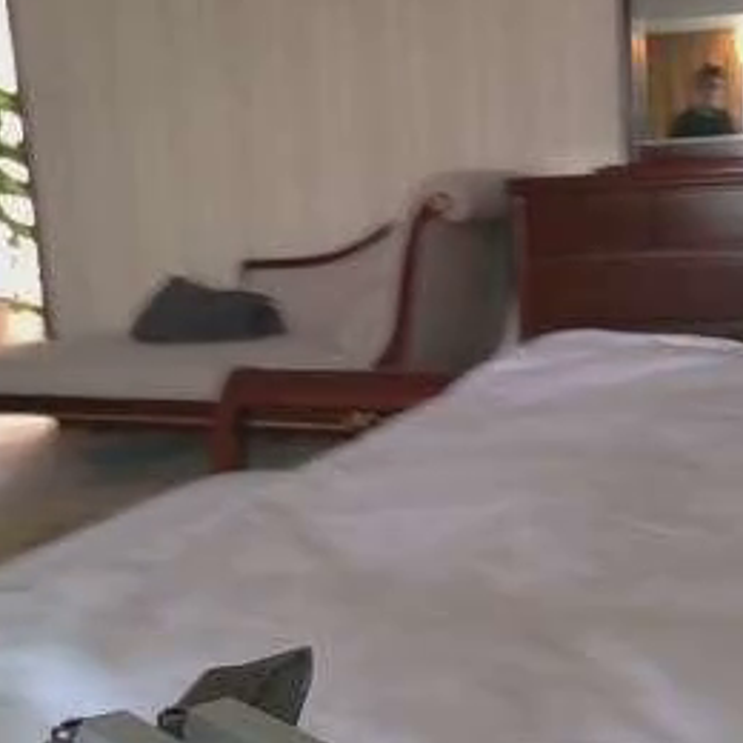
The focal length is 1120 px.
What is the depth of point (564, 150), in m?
3.523
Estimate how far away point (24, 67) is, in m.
4.135
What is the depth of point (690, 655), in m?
0.552
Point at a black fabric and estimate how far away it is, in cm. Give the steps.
Location: (187, 312)
Edges: (141, 310), (275, 310)
Size in the image = 275 − 141 = 134 px
Physical size ≈ 44.5 cm
Distance = focal length × physical size ÷ size in the image = 1120 × 44.5 ÷ 134 = 371.9 cm
